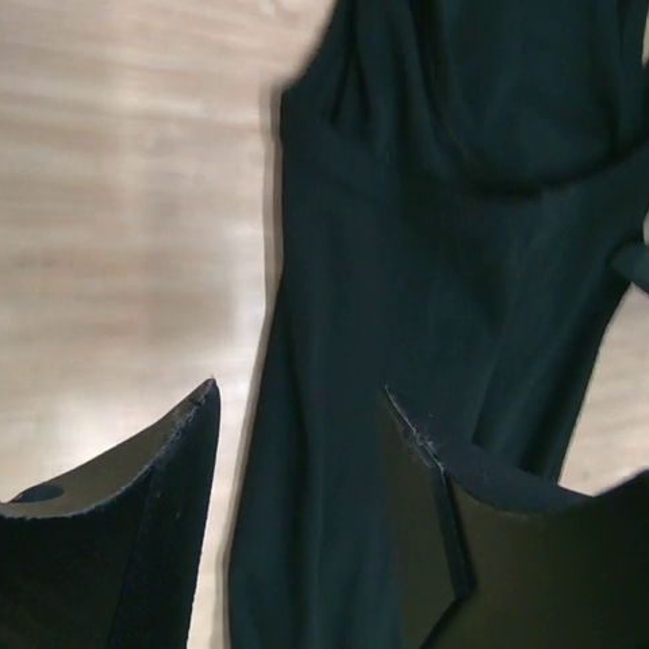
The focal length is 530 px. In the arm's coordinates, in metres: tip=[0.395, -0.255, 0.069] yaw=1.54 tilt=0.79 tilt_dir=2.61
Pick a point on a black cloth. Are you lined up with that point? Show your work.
Black cloth: at (477, 148)
Going straight down, the gripper lands at: (238, 350)
Gap right in the picture ≈ 0.100 m
Gap up in the picture ≈ 0.076 m
Picture right, in the arm's axes = (cos(yaw), sin(yaw)) = (cos(1.54), sin(1.54)) = (0.031, 1.000)
Picture up, in the arm's axes = (-sin(yaw), cos(yaw)) = (-1.000, 0.031)
Move = gap right · picture right + gap up · picture up = 0.100 · (0.031, 1.000) + 0.076 · (-1.000, 0.031) = (-0.073, 0.102) m
Goal = tip + move = (0.395, -0.255) + (-0.073, 0.102) = (0.322, -0.153) m
Distance to move = √((-0.073)² + 0.102²) = 0.125 m
Lined up (within 0.02 m)? 0.125 ≥ 0.02, so no
